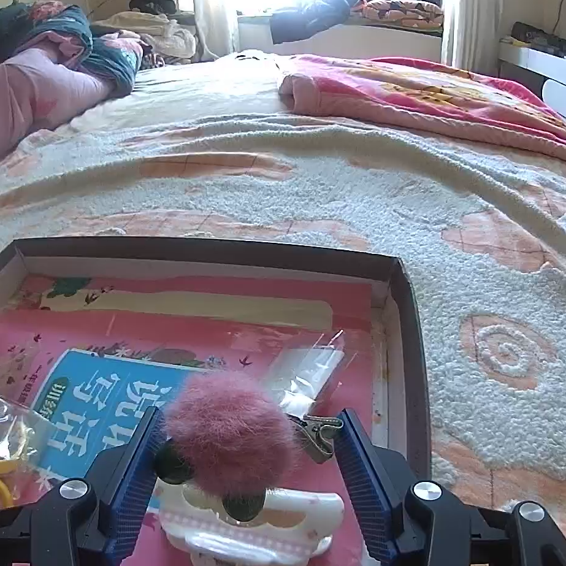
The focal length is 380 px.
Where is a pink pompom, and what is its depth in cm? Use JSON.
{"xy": [238, 442], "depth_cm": 8.8}
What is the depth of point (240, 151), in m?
0.429
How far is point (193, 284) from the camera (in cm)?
25.5
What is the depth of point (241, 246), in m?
0.237
